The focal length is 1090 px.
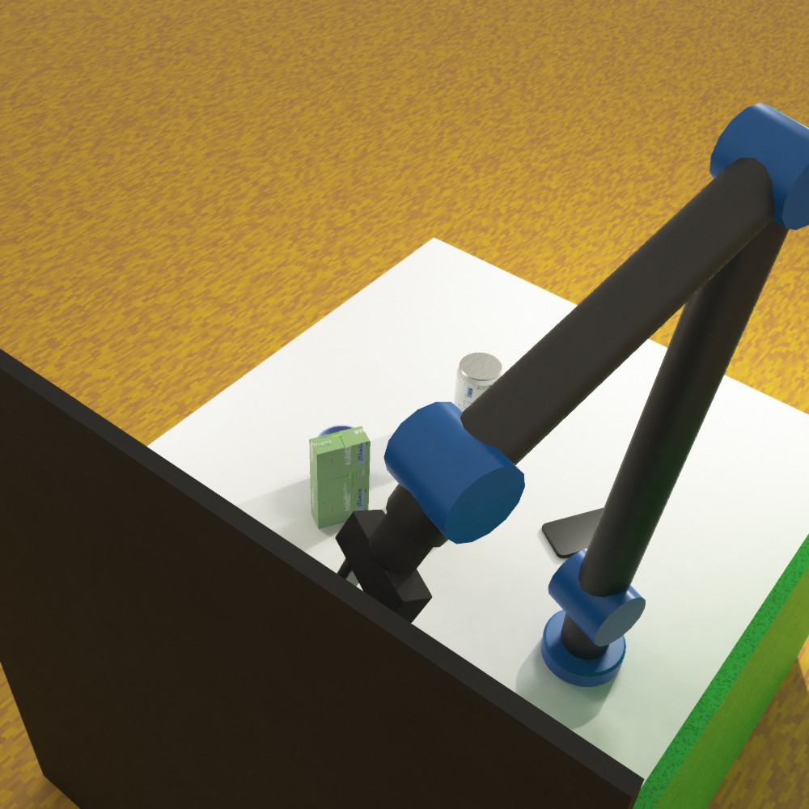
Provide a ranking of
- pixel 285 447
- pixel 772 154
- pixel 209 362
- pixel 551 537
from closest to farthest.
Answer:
pixel 772 154 → pixel 551 537 → pixel 285 447 → pixel 209 362

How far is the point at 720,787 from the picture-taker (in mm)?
2167

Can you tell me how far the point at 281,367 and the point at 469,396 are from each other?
38.9 centimetres

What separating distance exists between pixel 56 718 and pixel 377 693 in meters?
1.014

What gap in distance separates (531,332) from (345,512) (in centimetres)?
61.6

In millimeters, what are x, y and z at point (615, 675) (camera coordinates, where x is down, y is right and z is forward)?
(397, 308, 1589)

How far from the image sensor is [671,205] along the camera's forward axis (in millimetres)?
3713

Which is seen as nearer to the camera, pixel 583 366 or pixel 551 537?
pixel 583 366

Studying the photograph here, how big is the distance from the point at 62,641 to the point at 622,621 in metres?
0.796

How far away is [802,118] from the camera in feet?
13.779

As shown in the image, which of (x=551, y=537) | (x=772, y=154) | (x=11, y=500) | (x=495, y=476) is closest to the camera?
(x=495, y=476)

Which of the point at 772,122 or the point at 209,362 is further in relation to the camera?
the point at 209,362

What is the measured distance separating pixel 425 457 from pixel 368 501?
791 mm

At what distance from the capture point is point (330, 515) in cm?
176.2

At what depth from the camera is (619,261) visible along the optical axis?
11.350 ft

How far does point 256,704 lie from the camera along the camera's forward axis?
1223mm

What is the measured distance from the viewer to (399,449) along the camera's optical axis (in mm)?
1018

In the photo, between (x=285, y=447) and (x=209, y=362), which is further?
(x=209, y=362)

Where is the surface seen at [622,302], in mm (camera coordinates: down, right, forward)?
(-97, 209, 1041)

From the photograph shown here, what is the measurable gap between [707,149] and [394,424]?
2.529 metres

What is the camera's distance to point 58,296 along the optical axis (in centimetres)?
321.3

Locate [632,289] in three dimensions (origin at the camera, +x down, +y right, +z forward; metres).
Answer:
(-0.111, 0.219, 1.045)

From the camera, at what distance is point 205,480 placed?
184.1cm
